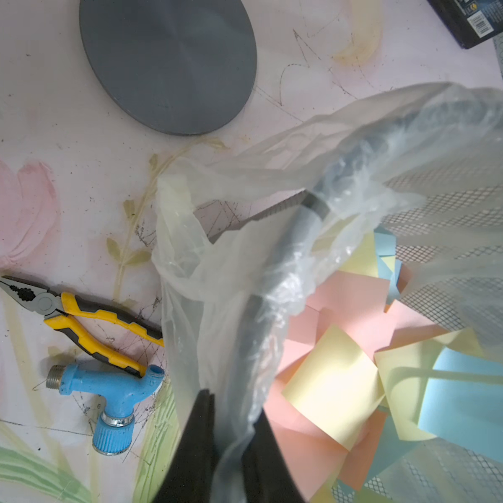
* **remaining gripper advance to the blue tap at (x=107, y=396) (centimeters):** 12.9
* **the blue tap at (x=107, y=396) left or right of hand:** left
